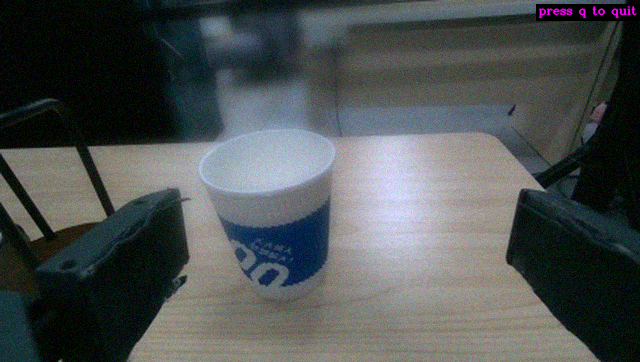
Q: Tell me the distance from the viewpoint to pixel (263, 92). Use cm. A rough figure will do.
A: About 305 centimeters
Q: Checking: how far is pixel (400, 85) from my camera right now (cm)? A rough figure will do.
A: About 143 centimeters
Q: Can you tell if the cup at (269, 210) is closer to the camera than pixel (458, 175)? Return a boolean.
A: True
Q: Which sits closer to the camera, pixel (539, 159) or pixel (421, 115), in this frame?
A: Pixel (539, 159)
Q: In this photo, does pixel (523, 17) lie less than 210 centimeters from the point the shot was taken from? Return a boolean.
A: True
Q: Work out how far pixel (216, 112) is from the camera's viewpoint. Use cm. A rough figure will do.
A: About 207 centimeters
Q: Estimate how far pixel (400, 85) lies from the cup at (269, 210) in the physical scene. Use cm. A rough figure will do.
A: About 139 centimeters
